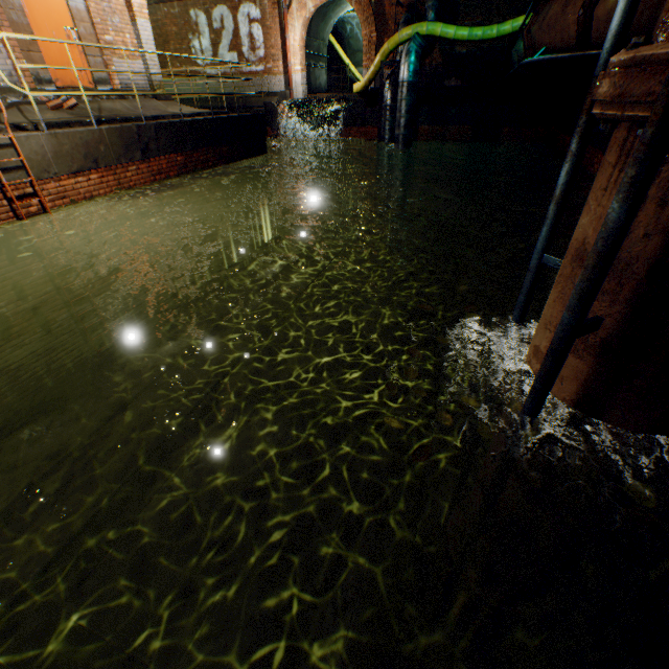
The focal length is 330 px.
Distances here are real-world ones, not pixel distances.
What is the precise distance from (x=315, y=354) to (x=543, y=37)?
8.25 meters

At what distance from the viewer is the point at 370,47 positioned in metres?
15.0

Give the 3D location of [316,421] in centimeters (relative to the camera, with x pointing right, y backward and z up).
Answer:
(-39, -708, -185)

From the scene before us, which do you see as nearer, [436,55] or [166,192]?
[166,192]

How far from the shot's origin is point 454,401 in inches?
287

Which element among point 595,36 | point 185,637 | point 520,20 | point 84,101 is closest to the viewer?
point 185,637

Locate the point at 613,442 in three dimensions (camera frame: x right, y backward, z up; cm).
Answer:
(165, -198, -64)

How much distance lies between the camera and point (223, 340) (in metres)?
9.23

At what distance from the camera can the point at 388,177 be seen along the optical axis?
48.2 feet

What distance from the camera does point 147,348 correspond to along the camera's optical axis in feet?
27.1

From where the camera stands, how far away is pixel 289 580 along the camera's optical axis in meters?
4.91

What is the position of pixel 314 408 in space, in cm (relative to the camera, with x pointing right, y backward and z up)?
(-45, -739, -163)

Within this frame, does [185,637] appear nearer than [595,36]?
Yes

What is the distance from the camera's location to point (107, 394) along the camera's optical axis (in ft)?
23.5

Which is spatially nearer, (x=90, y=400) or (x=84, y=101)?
(x=90, y=400)

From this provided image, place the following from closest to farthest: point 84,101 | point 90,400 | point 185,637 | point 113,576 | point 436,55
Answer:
point 185,637
point 113,576
point 90,400
point 84,101
point 436,55

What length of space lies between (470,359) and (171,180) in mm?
8751

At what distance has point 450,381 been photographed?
7.83m

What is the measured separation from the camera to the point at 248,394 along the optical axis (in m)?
7.77

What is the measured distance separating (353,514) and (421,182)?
14435 mm

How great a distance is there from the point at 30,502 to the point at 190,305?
563cm

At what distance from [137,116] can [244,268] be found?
4992mm

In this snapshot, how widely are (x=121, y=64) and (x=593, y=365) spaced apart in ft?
41.4
